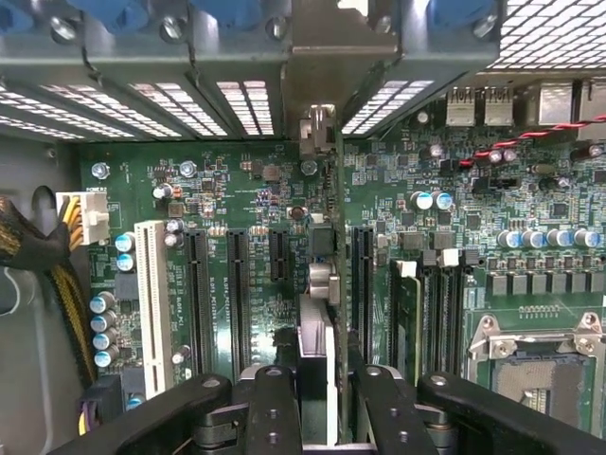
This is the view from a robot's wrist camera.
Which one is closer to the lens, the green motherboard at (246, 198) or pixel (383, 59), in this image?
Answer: Pixel (383, 59)
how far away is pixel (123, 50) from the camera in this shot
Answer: Approximately 7.2 cm
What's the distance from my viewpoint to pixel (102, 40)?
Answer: Approximately 7.1 cm
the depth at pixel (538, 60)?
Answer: Approximately 13.3 cm
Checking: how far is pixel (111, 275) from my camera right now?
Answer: Approximately 18.4 cm
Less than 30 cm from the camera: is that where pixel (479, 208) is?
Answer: Yep
